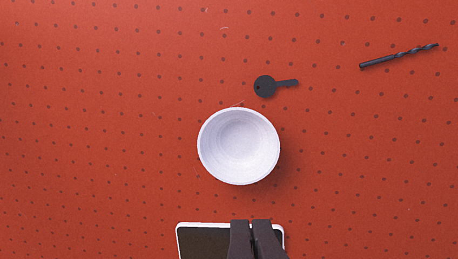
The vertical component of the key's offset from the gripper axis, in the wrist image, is 0.076 m up.
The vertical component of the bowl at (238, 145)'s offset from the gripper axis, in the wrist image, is 0.001 m up.
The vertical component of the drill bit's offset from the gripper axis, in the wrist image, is 0.106 m up.
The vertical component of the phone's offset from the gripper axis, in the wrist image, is 0.140 m down.
